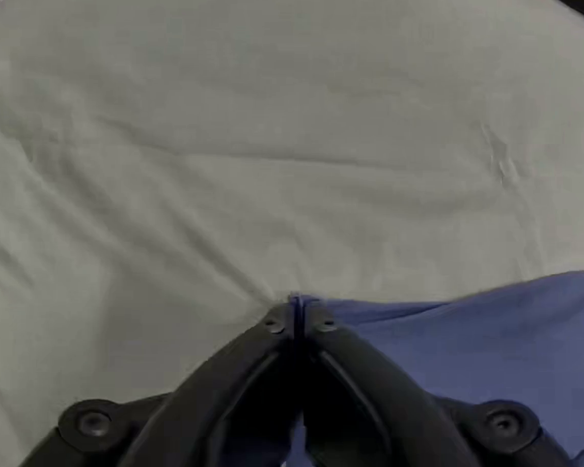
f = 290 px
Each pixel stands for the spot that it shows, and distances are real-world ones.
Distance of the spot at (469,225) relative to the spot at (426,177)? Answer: ~3.9 cm
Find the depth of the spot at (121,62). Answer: It's roughly 18.4 cm from the lens.
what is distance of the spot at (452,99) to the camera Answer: I'd estimate 18.8 cm.
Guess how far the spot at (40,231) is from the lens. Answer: I'd say 13.1 cm.
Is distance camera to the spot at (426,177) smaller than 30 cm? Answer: yes
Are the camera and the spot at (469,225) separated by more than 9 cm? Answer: yes
